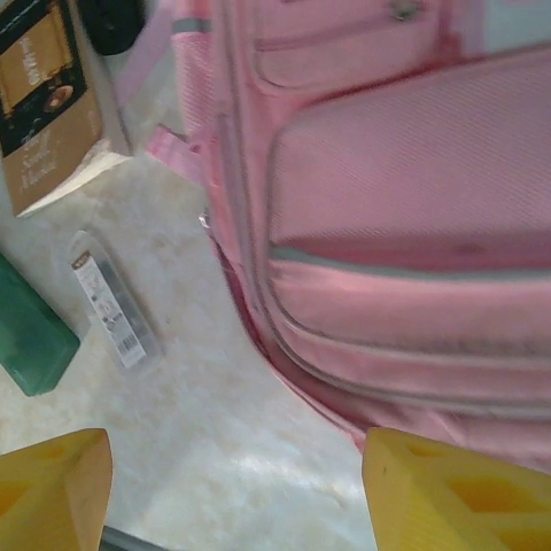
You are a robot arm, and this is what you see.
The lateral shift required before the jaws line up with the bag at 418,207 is 10 cm right.
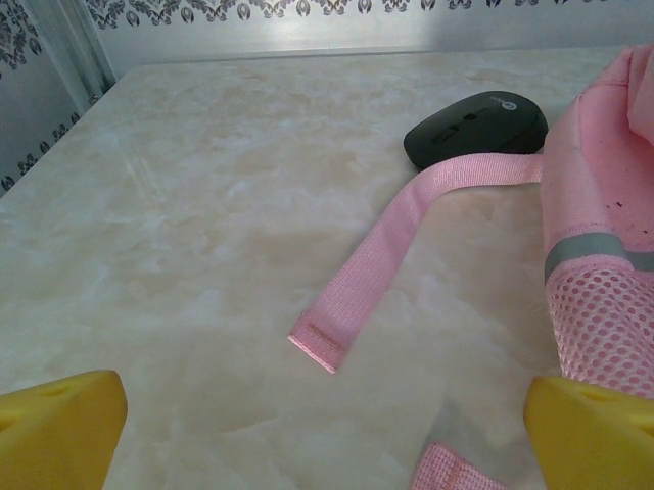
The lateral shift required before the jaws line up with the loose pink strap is 4 cm right.
